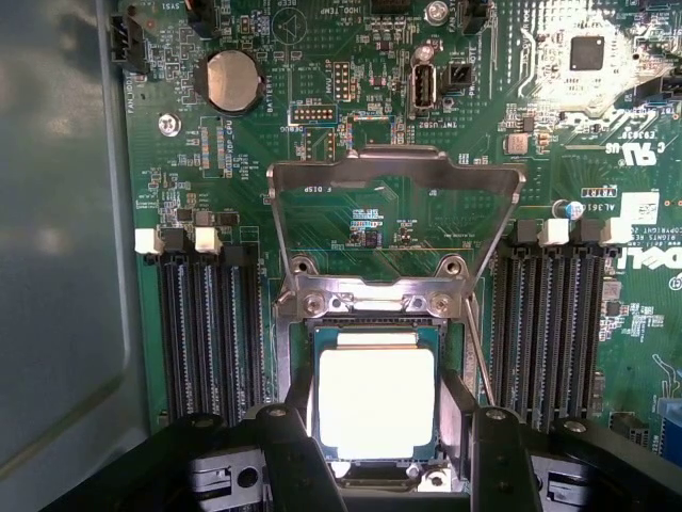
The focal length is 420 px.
1. I'd like the distance from the camera to the motherboard at pixel <321, 64>. Answer in centimeters. No need to be exact. Write numbers in words.
fifteen centimetres
2. I'd like the distance from the camera to point <87, 306>. Answer in centimeters. No need to be exact. Write numbers in words.
thirteen centimetres
3. I'd like the distance from the camera to point <667, 198>. Answer in centimeters. No need to be exact. Write numbers in words.
fifteen centimetres
